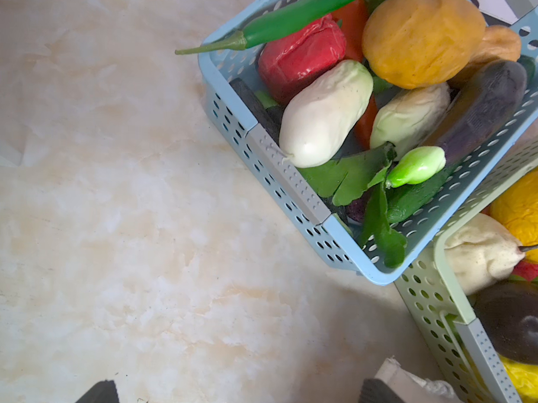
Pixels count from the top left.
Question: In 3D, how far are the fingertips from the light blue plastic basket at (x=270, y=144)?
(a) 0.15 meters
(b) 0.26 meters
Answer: (a) 0.15 meters

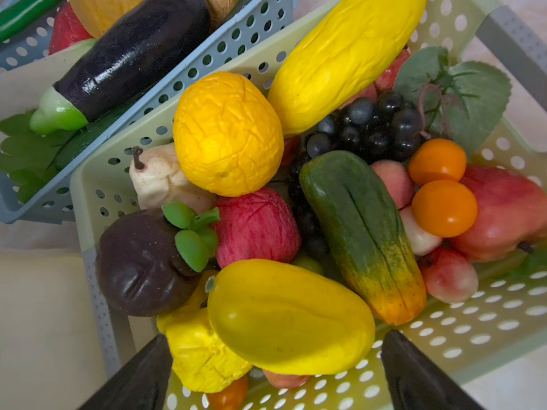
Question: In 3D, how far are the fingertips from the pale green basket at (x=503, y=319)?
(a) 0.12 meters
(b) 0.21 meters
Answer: (a) 0.12 meters

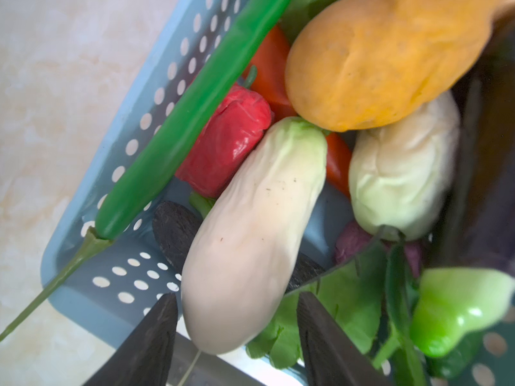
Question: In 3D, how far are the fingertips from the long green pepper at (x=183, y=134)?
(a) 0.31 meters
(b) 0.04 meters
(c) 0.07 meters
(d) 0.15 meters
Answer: (c) 0.07 meters

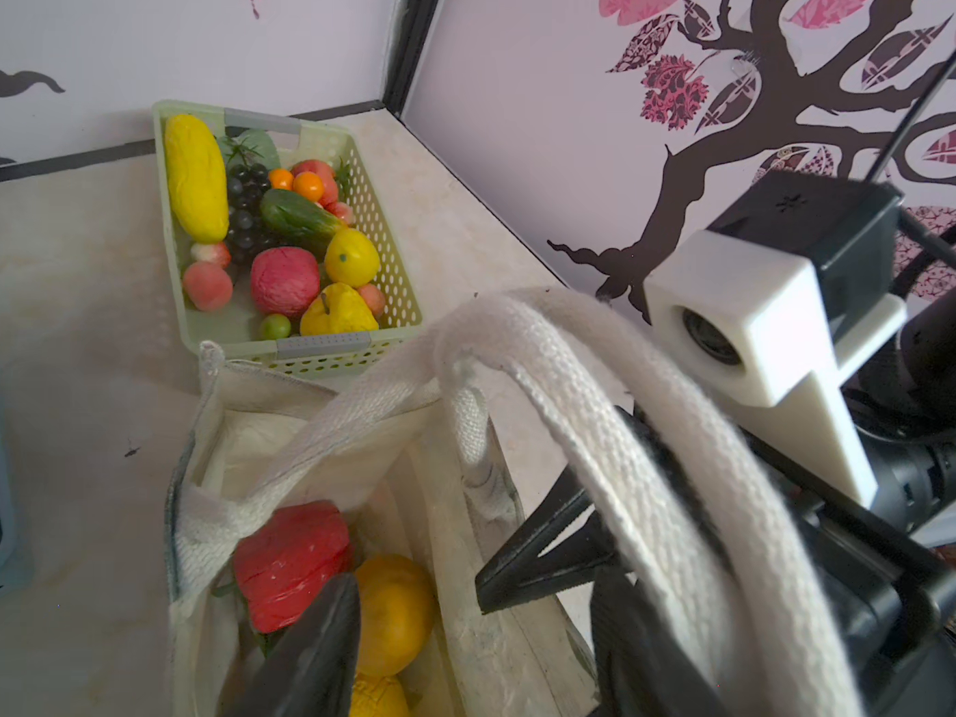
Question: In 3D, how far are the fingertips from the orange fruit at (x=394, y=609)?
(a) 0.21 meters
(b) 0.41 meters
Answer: (a) 0.21 meters

